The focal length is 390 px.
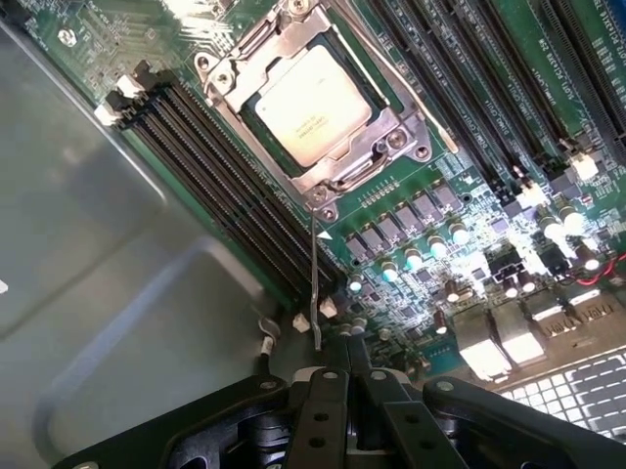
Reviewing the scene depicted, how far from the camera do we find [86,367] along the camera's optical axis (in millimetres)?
134

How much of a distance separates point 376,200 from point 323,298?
0.062 m

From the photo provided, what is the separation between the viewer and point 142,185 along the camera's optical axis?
0.201 meters

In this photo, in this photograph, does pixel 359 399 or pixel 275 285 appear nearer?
pixel 359 399

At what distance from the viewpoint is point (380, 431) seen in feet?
0.287

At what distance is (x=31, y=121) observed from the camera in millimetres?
167

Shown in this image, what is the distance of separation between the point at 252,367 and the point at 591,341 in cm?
16.6

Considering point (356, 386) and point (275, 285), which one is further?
point (275, 285)

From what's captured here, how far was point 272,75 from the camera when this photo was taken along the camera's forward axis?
0.551 feet

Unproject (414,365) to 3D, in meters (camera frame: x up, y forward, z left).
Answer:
(-0.078, 0.236, -0.063)

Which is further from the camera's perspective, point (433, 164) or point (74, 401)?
point (433, 164)

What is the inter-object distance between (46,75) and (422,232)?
20.2cm

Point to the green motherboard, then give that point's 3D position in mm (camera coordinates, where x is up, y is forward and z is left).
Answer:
[469, 181], at (27, 180, -74)

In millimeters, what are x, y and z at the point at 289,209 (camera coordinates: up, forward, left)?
(16, 206, 12)

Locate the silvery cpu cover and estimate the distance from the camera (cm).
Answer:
(378, 125), 16.8 cm

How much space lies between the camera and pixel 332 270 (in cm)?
21.4

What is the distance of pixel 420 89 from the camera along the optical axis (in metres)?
0.164

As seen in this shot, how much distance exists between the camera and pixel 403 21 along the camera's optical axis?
0.500 feet

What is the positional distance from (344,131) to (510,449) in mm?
133
